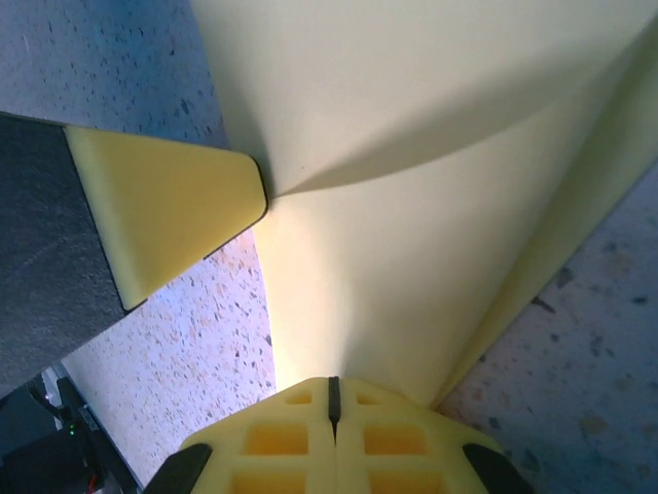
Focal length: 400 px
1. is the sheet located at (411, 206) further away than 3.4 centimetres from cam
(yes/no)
Yes
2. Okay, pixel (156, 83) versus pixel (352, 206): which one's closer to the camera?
Pixel (352, 206)
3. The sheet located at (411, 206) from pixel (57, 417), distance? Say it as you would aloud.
Forty-nine centimetres
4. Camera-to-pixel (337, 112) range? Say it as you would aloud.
Eight centimetres
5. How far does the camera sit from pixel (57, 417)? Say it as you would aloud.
Forty-one centimetres
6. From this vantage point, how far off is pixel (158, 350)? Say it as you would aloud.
Nineteen centimetres
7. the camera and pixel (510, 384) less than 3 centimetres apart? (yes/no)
No
